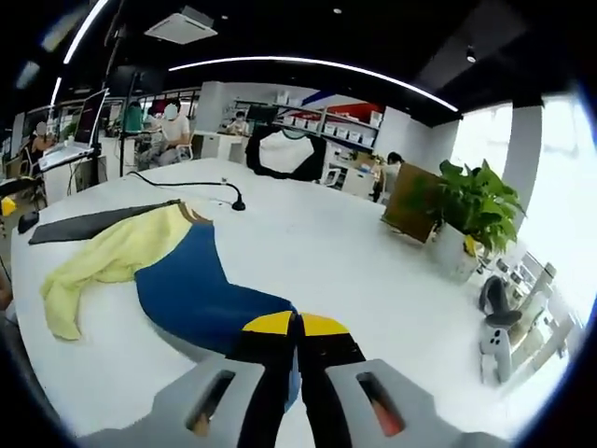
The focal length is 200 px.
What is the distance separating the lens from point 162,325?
16.3 centimetres

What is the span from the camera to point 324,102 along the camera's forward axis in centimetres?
447.0

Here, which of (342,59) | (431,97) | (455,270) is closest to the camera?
(455,270)

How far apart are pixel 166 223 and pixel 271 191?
445 mm

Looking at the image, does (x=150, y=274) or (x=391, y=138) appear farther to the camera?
(x=391, y=138)

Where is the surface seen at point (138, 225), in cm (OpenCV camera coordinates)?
(-29.7, 0.4, 28.2)

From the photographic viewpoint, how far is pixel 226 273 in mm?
290

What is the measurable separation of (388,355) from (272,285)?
0.679 ft

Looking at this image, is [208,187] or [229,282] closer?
[229,282]

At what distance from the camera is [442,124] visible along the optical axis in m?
3.285

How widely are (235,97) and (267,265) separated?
6.201 meters

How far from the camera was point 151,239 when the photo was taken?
0.281 metres

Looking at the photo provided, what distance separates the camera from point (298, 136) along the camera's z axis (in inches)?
42.93

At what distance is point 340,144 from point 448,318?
484.1 cm

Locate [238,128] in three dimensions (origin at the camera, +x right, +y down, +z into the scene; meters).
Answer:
(-1.345, -2.183, 4.023)

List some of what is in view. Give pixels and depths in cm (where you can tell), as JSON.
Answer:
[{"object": "table", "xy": [326, 252], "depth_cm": 42.6}, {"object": "garment", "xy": [196, 294]}]

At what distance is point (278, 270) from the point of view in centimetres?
33.3

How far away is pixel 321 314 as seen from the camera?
0.865ft
